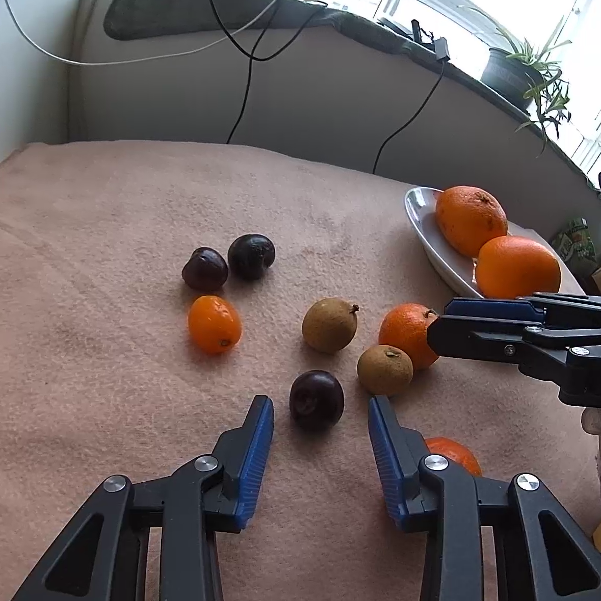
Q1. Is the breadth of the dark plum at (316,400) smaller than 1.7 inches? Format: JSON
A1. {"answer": true}

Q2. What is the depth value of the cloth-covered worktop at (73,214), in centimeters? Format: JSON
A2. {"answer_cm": 15.7}

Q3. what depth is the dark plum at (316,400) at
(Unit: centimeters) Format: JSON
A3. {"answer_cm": 12.1}

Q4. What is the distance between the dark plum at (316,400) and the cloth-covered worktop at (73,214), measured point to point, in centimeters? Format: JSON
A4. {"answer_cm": 20.4}

